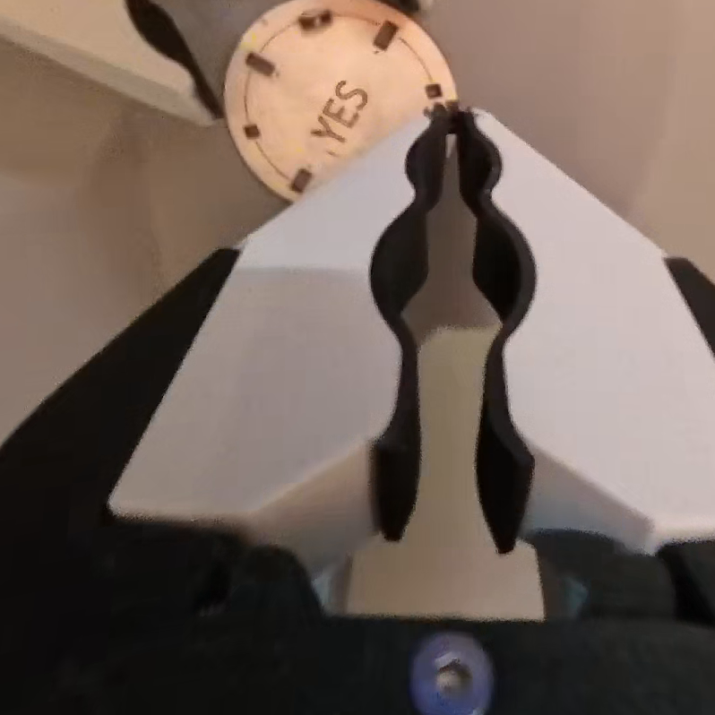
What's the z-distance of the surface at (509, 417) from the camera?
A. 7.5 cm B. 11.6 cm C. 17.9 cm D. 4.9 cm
A. 7.5 cm
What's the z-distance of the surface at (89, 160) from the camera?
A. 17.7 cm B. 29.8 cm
A. 17.7 cm
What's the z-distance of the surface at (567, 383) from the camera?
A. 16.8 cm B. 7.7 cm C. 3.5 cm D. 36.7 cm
B. 7.7 cm
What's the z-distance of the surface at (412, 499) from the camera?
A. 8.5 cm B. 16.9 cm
A. 8.5 cm
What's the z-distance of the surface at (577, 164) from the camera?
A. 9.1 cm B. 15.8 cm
B. 15.8 cm
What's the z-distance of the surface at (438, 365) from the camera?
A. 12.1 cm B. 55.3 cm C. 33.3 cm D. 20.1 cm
D. 20.1 cm
